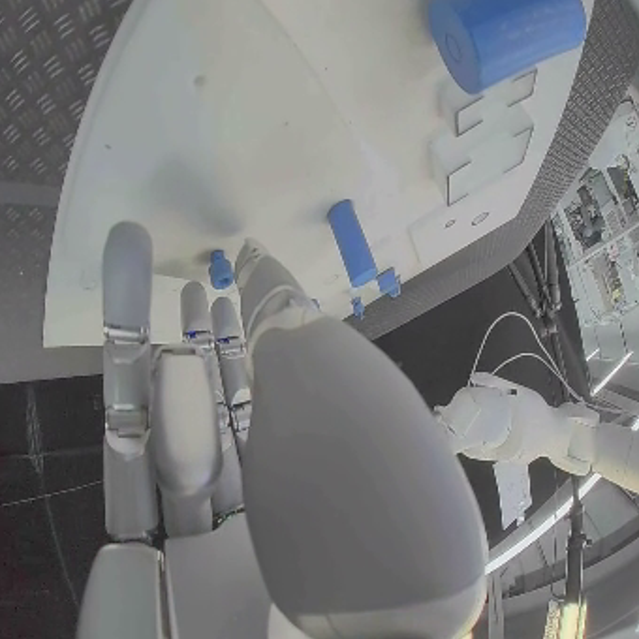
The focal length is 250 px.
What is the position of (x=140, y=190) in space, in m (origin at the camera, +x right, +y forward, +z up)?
(-0.079, 0.092, 0.049)

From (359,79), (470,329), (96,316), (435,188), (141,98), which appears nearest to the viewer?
(141,98)

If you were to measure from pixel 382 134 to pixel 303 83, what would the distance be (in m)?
0.053

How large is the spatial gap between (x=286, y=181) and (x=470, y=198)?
17.6 centimetres

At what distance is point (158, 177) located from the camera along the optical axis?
92 millimetres

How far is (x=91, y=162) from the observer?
0.068 meters

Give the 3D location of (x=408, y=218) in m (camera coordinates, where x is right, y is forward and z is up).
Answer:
(0.078, 0.212, 0.071)

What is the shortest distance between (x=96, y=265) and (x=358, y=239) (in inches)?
5.85

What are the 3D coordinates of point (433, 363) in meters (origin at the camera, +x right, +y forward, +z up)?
(0.365, 0.765, -0.106)

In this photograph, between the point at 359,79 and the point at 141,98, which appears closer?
the point at 141,98

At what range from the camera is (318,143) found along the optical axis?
4.58 inches

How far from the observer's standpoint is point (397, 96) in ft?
0.344

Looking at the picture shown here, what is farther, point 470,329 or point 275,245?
point 470,329

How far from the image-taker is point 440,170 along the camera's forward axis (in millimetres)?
145

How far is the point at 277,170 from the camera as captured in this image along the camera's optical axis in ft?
0.395

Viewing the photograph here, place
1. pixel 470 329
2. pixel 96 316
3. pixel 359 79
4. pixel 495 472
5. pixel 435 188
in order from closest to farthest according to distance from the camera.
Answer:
1. pixel 359 79
2. pixel 96 316
3. pixel 435 188
4. pixel 470 329
5. pixel 495 472

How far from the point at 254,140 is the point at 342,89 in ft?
0.139

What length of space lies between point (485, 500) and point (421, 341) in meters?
0.735

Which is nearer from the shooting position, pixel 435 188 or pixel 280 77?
pixel 280 77

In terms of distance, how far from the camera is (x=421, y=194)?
0.185 metres

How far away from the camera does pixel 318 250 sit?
0.205m

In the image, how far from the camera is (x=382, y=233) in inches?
8.57

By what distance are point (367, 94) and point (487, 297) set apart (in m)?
0.782
